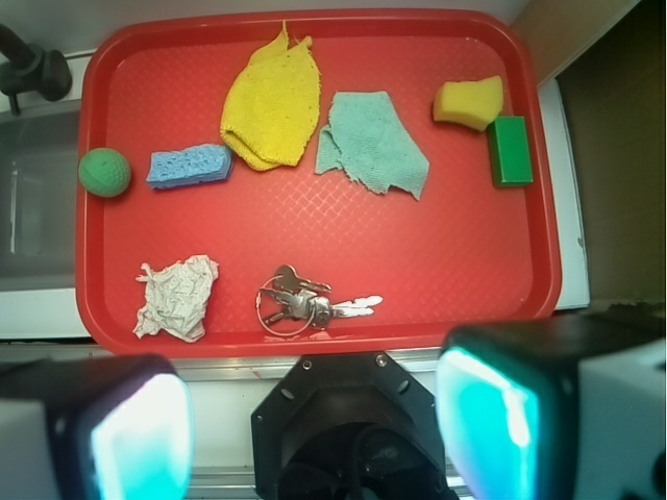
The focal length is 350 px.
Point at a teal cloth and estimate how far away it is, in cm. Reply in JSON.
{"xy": [373, 140], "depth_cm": 29.1}
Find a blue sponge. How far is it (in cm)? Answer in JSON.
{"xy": [188, 166], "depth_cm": 27.5}
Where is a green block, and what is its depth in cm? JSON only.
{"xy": [510, 151], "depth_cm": 28.5}
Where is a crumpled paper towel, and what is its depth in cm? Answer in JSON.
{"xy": [177, 298], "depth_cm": 24.7}
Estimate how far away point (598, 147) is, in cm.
27.7
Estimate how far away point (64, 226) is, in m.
0.298
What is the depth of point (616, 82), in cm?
24.5
